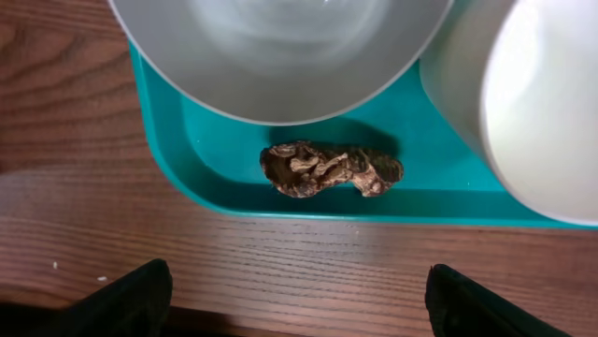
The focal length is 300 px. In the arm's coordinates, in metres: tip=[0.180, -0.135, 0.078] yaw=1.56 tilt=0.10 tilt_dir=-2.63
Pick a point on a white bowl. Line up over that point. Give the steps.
White bowl: pixel (278, 62)
Going straight down, the gripper lands at: (303, 198)
Gap right in the image ~ -0.014 m
Gap up in the image ~ 0.061 m
Image right, in the arm's axes = (cos(yaw), sin(yaw)) = (cos(1.56), sin(1.56)) = (0.011, 1.000)
Image up, in the arm's axes = (-sin(yaw), cos(yaw)) = (-1.000, 0.011)
Move = gap right * image right + gap up * image up = -0.014 * (0.011, 1.000) + 0.061 * (-1.000, 0.011) = (-0.061, -0.013) m
New position = tip + move = (0.180, -0.135) + (-0.061, -0.013) = (0.119, -0.148) m
Length of the move = sqrt((-0.061)**2 + (-0.013)**2) = 0.062 m
Lined up already (within 0.02 m)? 0.062 >= 0.02, so no
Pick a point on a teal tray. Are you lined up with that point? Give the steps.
Teal tray: pixel (206, 146)
Going straight down, the gripper lands at: (303, 198)
Gap right in the image ~ -0.056 m
Gap up in the image ~ 0.015 m
Image right, in the arm's axes = (cos(yaw), sin(yaw)) = (cos(1.56), sin(1.56)) = (0.011, 1.000)
Image up, in the arm's axes = (-sin(yaw), cos(yaw)) = (-1.000, 0.011)
Move = gap right * image right + gap up * image up = -0.056 * (0.011, 1.000) + 0.015 * (-1.000, 0.011) = (-0.016, -0.056) m
New position = tip + move = (0.180, -0.135) + (-0.016, -0.056) = (0.164, -0.191) m
Length of the move = sqrt((-0.016)**2 + (-0.056)**2) = 0.058 m
Lined up (within 0.02 m)? 0.058 >= 0.02, so no
